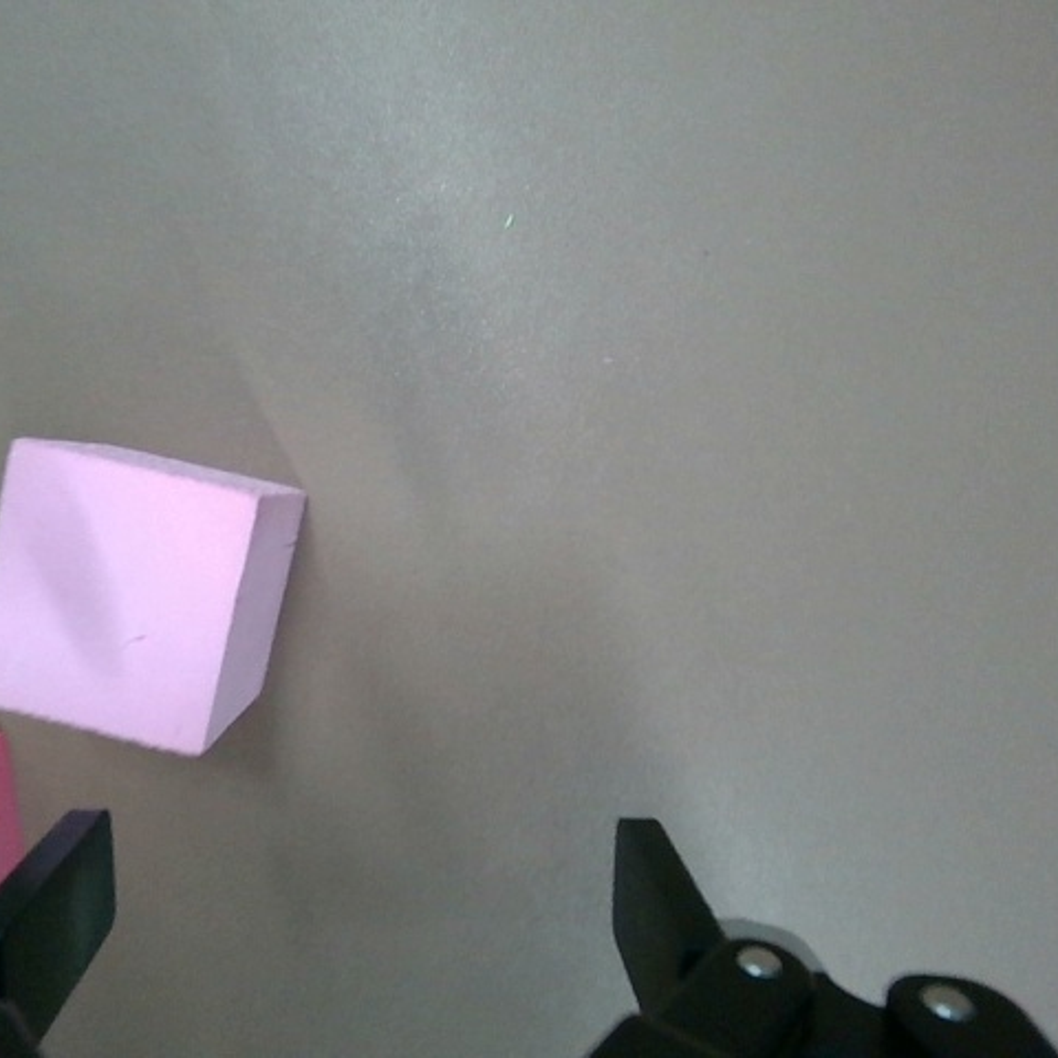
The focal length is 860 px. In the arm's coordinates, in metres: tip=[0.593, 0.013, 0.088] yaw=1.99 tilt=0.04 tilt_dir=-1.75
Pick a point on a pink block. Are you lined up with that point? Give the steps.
Pink block: pixel (139, 567)
Going straight down, the gripper lands at: (396, 725)
Offset right in the picture ≈ -0.054 m
Offset up in the picture ≈ 0.055 m
Picture right, in the arm's axes = (cos(yaw), sin(yaw)) = (cos(1.99), sin(1.99)) = (-0.407, 0.913)
Picture up, in the arm's axes = (-sin(yaw), cos(yaw)) = (-0.913, -0.407)
Move = offset right × picture right + offset up × picture up = -0.054 × (-0.407, 0.913) + 0.055 × (-0.913, -0.407) = (-0.028, -0.072) m
Goal = tip + move = (0.593, 0.013) + (-0.028, -0.072) = (0.565, -0.059) m
Length of the move = √((-0.028)² + (-0.072)²) = 0.077 m
Lined up (within 0.02 m)? 0.077 ≥ 0.02, so no
